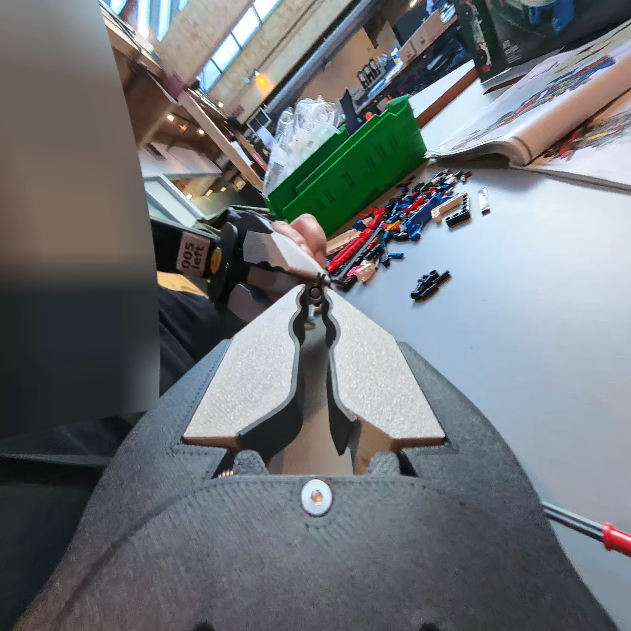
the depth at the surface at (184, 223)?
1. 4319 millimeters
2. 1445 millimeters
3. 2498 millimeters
1.
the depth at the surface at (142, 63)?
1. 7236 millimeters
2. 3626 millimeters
2.
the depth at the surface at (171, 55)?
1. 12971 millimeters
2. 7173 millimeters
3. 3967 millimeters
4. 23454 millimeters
3.
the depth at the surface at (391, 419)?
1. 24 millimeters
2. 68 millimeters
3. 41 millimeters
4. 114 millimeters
2.
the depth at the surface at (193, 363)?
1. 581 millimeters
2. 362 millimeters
2.
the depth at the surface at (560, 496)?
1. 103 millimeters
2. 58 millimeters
1.
